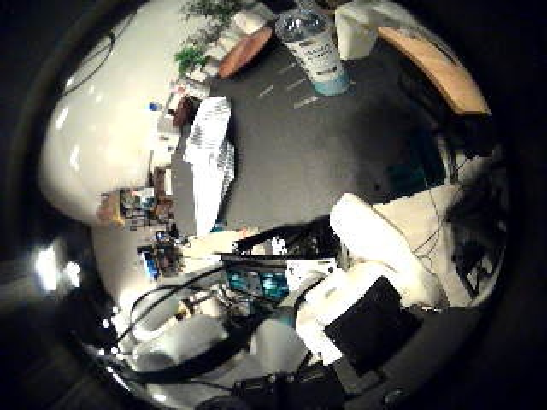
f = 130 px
the spot at pixel <329, 192> range from camera	0.201 m
the spot at pixel <176, 298> z distance from camera	0.339 m
the spot at pixel <247, 86> depth value	0.313 m
distance from camera to the spot at pixel <291, 96>	0.231 m
less depth (the spot at pixel <335, 240> vs the spot at pixel <375, 115>)	the spot at pixel <375, 115>
the spot at pixel <318, 192> range from camera	0.211 m
